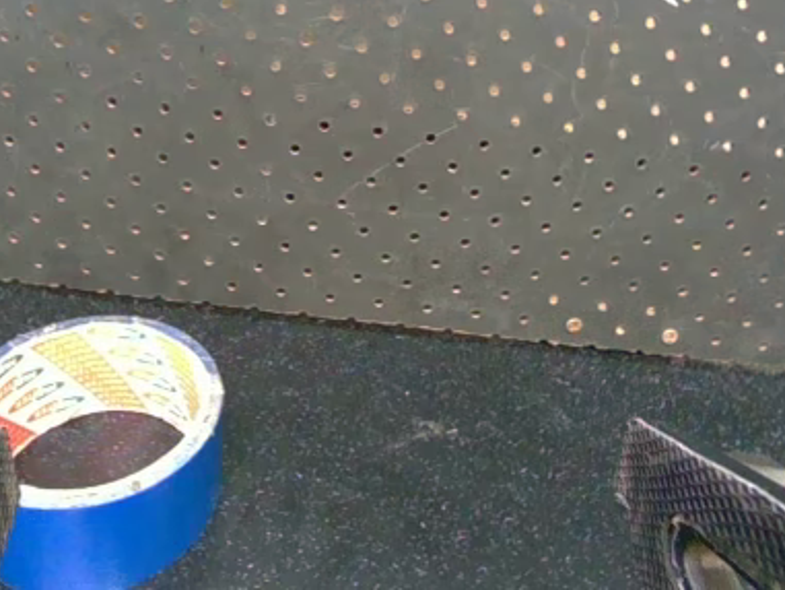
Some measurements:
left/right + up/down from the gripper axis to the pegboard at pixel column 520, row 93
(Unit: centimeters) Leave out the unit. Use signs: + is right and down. (9.0, 2.2)
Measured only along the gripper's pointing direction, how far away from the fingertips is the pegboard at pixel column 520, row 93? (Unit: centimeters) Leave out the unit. 23.6
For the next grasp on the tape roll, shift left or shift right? left
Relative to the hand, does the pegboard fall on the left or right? right
